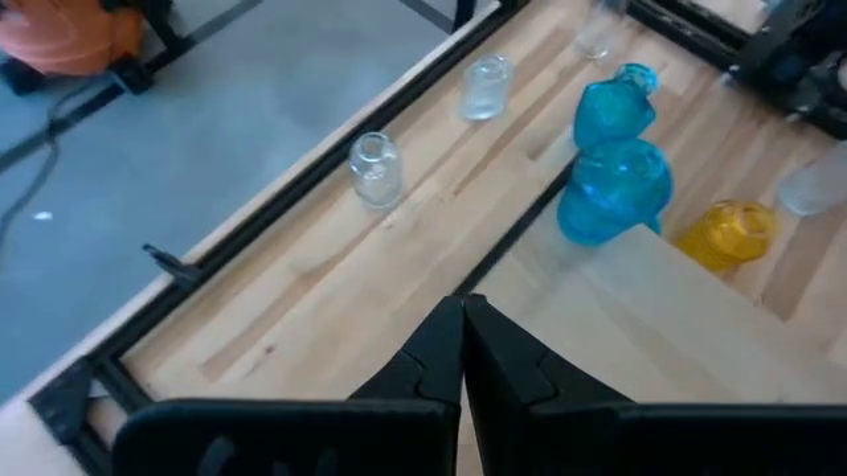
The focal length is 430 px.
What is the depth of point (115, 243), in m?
1.392
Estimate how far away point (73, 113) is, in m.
1.567
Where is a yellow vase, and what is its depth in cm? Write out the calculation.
Pixel: (728, 239)
Endpoints: (707, 210), (753, 259)
Apparent span = √((753 - 707)² + (259 - 210)²) = 67 px
Real span ≈ 6.8 cm
Distance from the camera = focal length · real span / apparent span = 430 · 6.8 / 67 = 43.6 cm
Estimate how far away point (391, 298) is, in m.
0.499
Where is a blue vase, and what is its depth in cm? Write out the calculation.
Pixel: (618, 191)
Endpoints: (560, 202), (672, 180)
Apparent span = √((672 - 560)² + (202 - 180)²) = 114 px
Real span ≈ 8.2 cm
Distance from the camera = focal length · real span / apparent span = 430 · 8.2 / 114 = 30.9 cm
